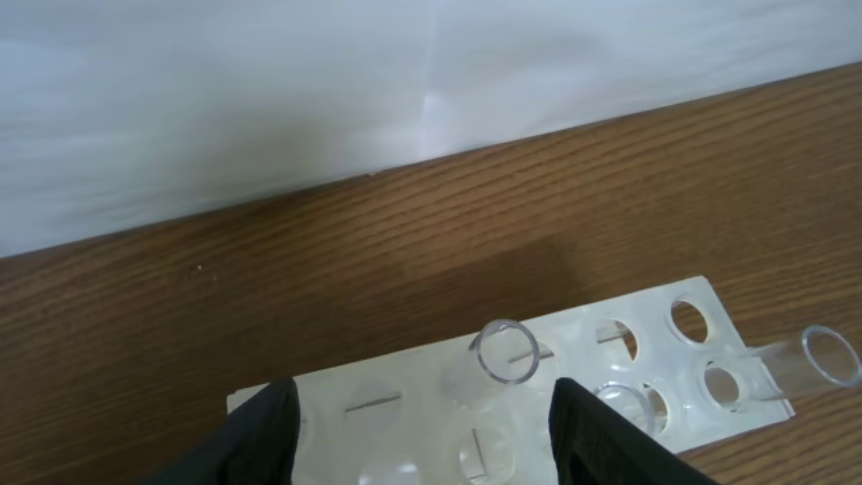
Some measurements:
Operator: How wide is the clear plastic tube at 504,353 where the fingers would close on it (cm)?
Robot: ~1.8 cm
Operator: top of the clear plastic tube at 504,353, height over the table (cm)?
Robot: ~10.1 cm
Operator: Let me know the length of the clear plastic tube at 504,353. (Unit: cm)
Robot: ~3.3 cm
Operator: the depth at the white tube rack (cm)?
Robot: ~13.9 cm
